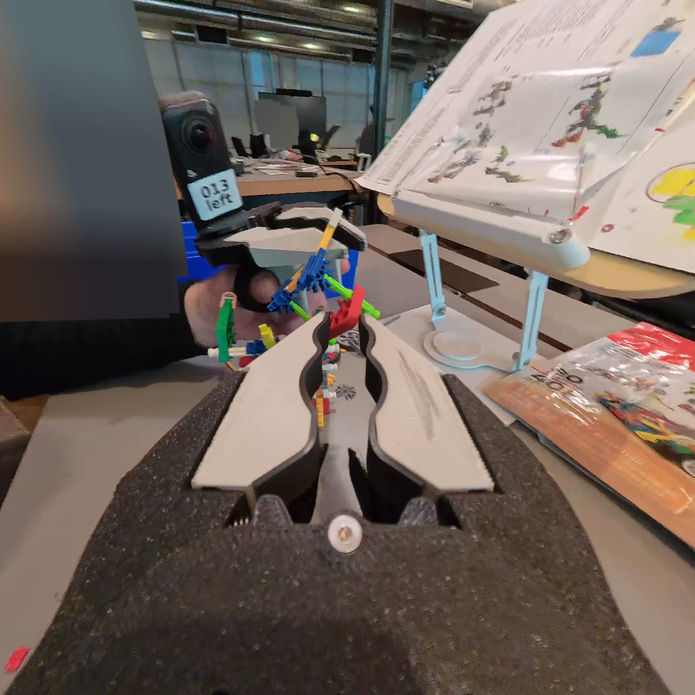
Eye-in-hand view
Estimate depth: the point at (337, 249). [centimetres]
15.4
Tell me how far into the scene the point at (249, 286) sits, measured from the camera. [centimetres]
20.7
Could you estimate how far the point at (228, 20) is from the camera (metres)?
4.992
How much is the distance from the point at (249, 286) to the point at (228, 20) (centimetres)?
758.8
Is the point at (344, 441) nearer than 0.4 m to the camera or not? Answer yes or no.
Yes.
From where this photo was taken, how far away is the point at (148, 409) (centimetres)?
29.8
